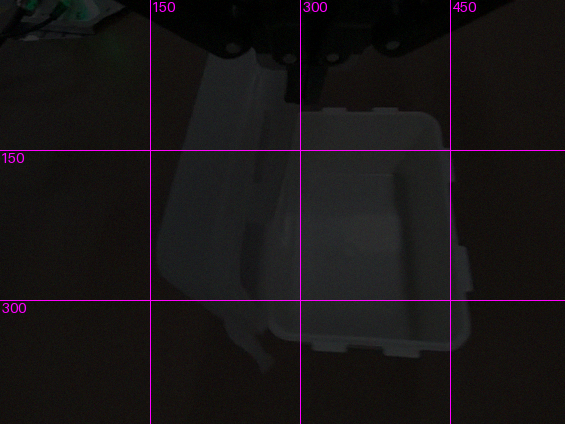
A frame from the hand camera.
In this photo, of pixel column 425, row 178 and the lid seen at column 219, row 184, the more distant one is pixel column 425, row 178.
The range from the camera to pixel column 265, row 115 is 15.9 cm.
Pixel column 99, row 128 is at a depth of 49.9 cm.
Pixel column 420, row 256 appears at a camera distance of 34.3 cm.
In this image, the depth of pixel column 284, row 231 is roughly 36.5 cm.
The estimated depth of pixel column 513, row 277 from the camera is 35.5 cm.
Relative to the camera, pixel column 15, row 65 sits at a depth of 58.1 cm.
